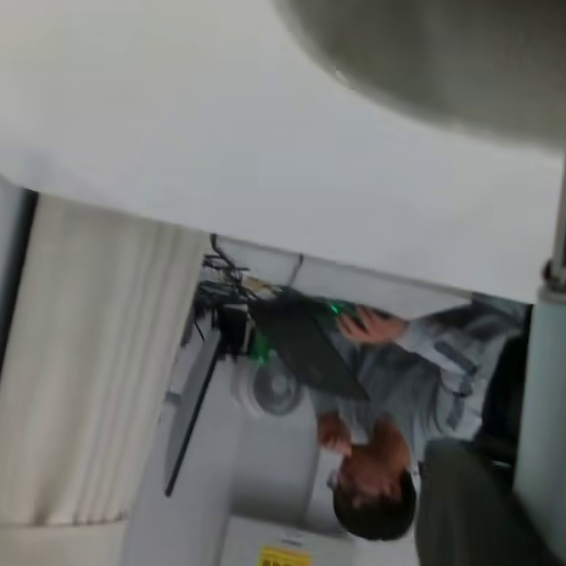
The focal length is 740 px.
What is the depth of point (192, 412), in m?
1.866
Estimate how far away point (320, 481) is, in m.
3.425
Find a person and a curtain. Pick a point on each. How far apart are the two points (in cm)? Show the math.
Person: at (377, 469), depth ≈ 216.9 cm
Curtain: at (87, 382), depth ≈ 79.7 cm
Difference across the image ≈ 74.6 cm
Depth difference = 216.9 - 79.7 = 137.2 cm
Distance = √(difference across the image² + depth difference²) = √(74.6² + 137.2²) = 156.2 cm
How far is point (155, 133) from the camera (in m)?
0.477
